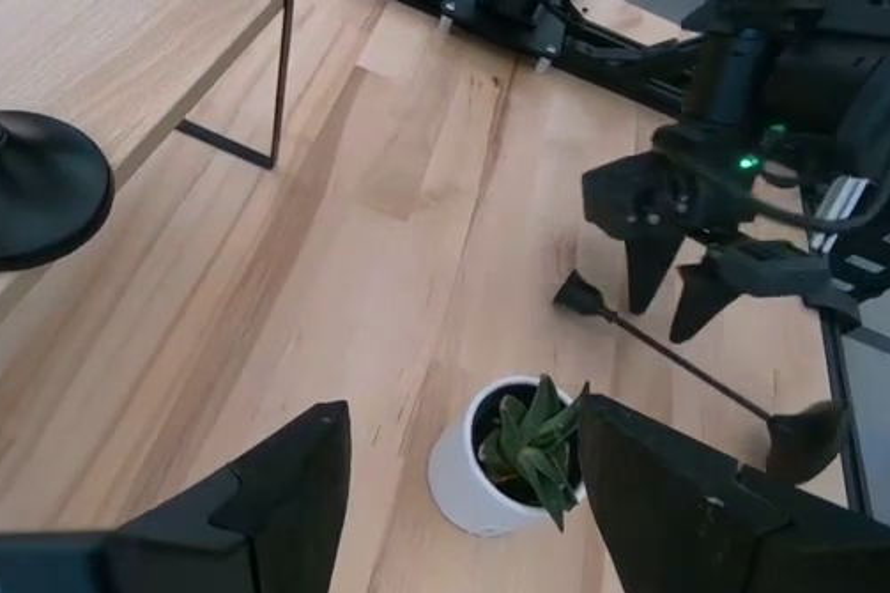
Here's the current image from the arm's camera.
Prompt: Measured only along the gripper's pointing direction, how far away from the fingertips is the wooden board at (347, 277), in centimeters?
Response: about 29.3 centimeters

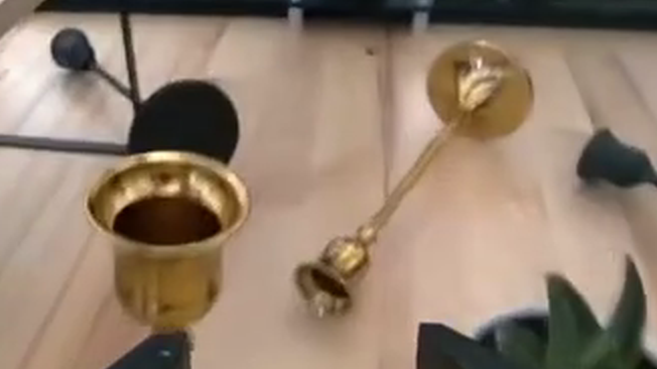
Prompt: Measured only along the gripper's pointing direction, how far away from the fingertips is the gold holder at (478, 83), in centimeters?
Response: about 31.1 centimeters

